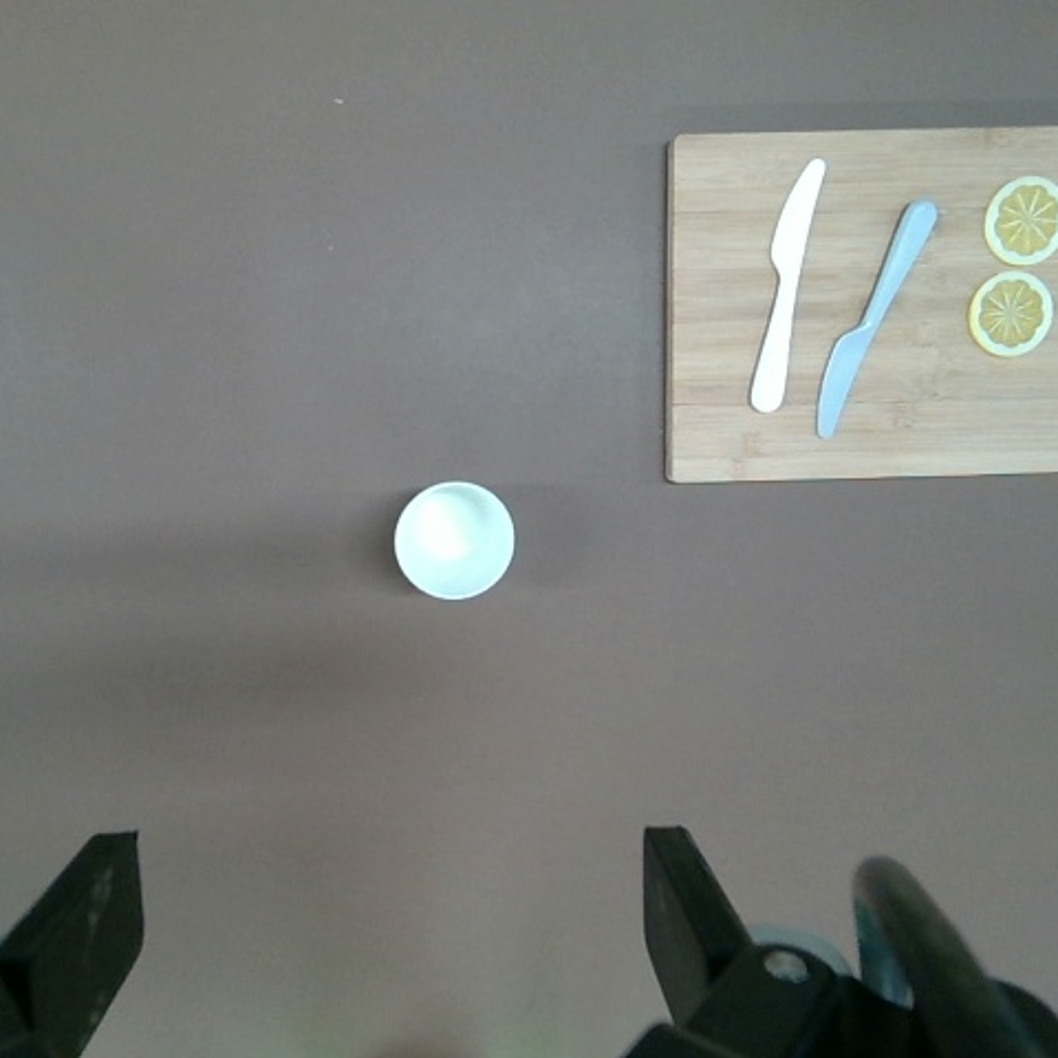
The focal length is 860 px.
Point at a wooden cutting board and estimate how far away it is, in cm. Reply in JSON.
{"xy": [935, 406], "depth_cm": 61.5}
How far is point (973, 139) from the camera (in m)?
0.589
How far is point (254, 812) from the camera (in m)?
0.659
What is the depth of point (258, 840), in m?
0.662
